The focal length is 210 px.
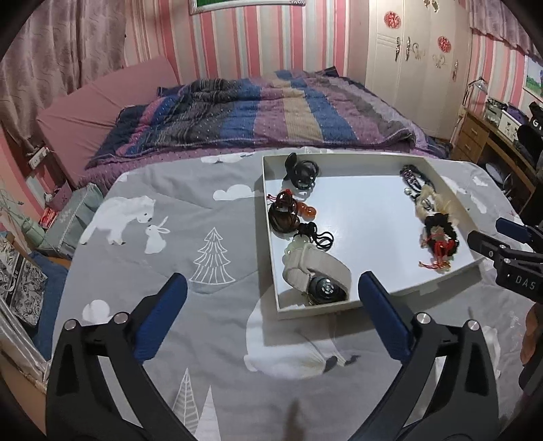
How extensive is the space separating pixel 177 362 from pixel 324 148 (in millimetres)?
948

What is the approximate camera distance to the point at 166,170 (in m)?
0.361

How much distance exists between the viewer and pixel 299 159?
32.1 cm

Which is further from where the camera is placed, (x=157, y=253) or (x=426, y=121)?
(x=426, y=121)

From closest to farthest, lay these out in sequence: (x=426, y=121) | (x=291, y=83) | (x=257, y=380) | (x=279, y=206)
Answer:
(x=257, y=380) → (x=279, y=206) → (x=291, y=83) → (x=426, y=121)

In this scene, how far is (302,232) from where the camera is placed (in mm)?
247

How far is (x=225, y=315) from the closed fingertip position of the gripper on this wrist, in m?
0.103

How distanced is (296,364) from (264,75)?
2680 millimetres

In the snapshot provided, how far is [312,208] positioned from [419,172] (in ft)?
0.850

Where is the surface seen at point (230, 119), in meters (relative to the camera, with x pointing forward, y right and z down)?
(1.046, -0.217, -0.530)

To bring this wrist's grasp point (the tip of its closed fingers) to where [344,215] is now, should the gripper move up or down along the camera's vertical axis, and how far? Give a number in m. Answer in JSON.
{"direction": "up", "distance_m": 0.036}

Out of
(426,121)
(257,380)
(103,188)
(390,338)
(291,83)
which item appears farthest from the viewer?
(426,121)

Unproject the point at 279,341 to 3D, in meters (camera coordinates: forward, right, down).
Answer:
(0.176, 0.008, 0.119)

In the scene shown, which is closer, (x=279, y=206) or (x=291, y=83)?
(x=279, y=206)

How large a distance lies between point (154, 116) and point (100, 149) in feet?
1.448

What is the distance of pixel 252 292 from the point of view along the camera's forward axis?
21.2cm

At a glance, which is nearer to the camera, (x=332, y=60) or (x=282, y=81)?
(x=282, y=81)

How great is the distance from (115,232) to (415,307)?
431 mm

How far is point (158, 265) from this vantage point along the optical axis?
9.14 inches

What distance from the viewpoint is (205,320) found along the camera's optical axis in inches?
7.47

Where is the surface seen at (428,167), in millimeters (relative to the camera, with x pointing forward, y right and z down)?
(323, 314, -98)

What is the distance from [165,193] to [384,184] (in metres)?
0.378

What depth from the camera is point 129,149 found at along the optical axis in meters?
0.972

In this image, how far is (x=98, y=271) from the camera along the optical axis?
21.8cm

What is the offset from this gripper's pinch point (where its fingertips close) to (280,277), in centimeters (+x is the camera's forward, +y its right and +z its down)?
(9.1, 1.0, 3.1)

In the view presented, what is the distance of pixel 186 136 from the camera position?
955 millimetres

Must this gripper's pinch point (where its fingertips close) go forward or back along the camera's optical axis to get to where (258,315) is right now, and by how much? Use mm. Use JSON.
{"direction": "forward", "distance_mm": 64}
